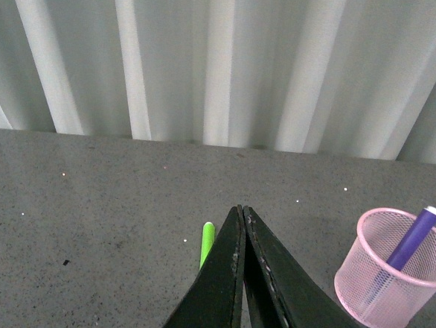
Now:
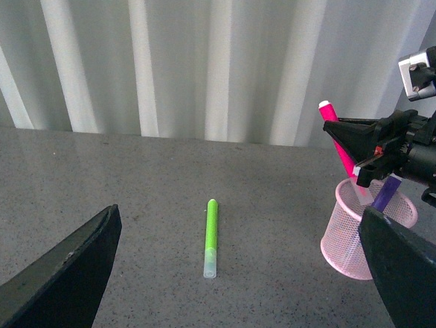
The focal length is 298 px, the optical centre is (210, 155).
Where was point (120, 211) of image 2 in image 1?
[101, 235]
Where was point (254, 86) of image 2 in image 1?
[260, 85]
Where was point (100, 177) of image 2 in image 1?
[82, 191]
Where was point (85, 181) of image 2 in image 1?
[64, 195]
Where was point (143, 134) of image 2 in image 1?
[134, 136]
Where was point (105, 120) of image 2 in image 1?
[91, 120]
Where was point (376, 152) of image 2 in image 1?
moved
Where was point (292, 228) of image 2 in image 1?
[300, 259]
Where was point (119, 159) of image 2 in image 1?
[105, 167]
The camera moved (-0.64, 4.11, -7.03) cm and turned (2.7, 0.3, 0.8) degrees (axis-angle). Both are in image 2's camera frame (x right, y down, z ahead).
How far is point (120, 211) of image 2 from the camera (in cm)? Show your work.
Same point in image 1: (101, 235)
Lens distortion: small
With the camera's turn undone = (101, 235) rotated by (-2.7, -0.3, -0.8) degrees = (99, 252)
Parallax in y = 252 - 211 = 41 px
Pixels from centre = 252 - 155 = 97 px
Depth = (focal length * move down - pixels from centre * move ahead) / parallax = (298 * 4.11 - 97 * (-7.03)) / 41 = (1224.78 - (-681.91)) / 41 = 1906.69 / 41 = 46.5 cm
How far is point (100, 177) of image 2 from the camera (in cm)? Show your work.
Same point in image 1: (82, 191)
Lens distortion: small
With the camera's turn undone = (82, 191) rotated by (-2.7, -0.3, -0.8) degrees = (80, 207)
Parallax in y = 207 - 177 = 30 px
Pixels from centre = 207 - 155 = 52 px
Depth = (focal length * move down - pixels from centre * move ahead) / parallax = (298 * 4.11 - 52 * (-7.03)) / 30 = (1224.78 - (-365.56)) / 30 = 1590.34 / 30 = 53.0 cm
